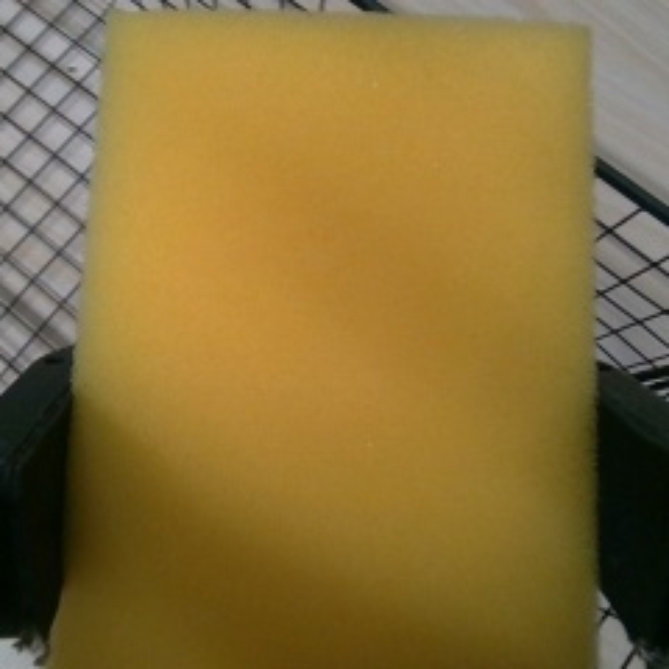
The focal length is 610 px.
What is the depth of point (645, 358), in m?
0.197
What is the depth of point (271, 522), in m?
0.074
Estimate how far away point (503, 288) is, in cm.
7.5
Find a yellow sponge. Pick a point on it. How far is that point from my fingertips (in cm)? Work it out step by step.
Where the fingertips would meet: pixel (303, 369), depth ≈ 11.2 cm
Yellow sponge: pixel (333, 469), depth ≈ 7.4 cm
Forward = object depth − fingertip depth = 7.4 − 11.2 = -3.8 cm
Right of the fingertips ≈ 0.1 cm
Down from the fingertips ≈ 1.0 cm
Total distance = √(forward² + right² + down²) = √((-3.8)² + 0.1² + 1.0²) = 3.9 cm
